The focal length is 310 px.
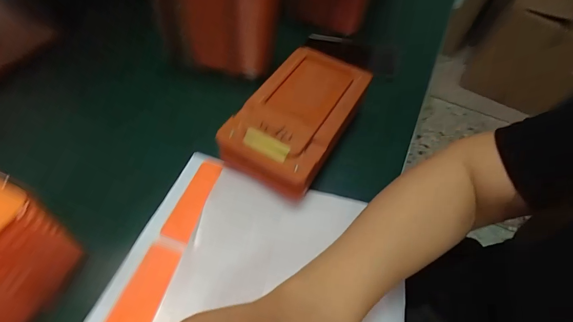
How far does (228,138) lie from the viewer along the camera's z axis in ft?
1.144

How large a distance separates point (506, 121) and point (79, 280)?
70.67 inches

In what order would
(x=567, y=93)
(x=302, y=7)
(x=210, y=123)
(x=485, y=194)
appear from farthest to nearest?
(x=567, y=93)
(x=302, y=7)
(x=210, y=123)
(x=485, y=194)

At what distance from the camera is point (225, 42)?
520 millimetres

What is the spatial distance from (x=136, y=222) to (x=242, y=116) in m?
0.421

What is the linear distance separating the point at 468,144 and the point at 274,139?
187mm

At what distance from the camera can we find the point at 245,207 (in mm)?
347

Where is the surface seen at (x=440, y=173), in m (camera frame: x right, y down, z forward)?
(0.139, 0.011, 0.281)

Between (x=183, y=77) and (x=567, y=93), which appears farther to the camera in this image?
(x=567, y=93)

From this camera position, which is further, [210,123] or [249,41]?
[210,123]

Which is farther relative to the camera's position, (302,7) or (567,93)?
(567,93)

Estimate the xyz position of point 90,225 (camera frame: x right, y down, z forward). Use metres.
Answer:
(-0.394, 0.130, 0.629)

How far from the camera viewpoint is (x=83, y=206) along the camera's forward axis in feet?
2.045

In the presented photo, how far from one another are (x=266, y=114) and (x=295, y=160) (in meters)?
0.070

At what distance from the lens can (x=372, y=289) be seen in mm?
219

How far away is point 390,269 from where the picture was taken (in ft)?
0.765

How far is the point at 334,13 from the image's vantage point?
0.600 metres

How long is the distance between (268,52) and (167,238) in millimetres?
325

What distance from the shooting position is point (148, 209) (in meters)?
0.644

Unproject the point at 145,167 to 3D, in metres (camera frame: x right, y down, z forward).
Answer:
(-0.275, 0.014, 0.611)

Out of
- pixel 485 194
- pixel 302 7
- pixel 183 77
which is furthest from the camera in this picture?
pixel 302 7

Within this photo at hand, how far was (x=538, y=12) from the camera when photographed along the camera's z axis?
5.290ft

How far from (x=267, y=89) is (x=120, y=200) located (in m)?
0.431
